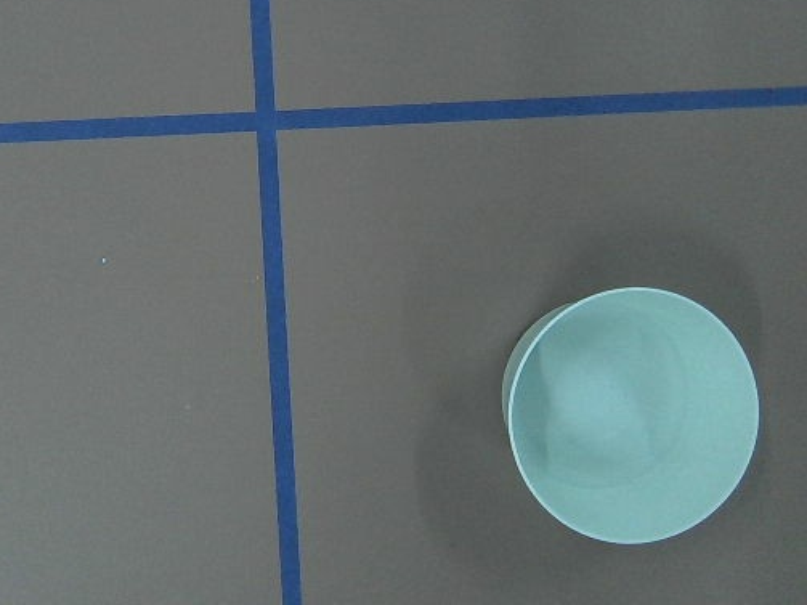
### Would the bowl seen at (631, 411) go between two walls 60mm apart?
no

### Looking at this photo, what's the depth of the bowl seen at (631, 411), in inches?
15.4

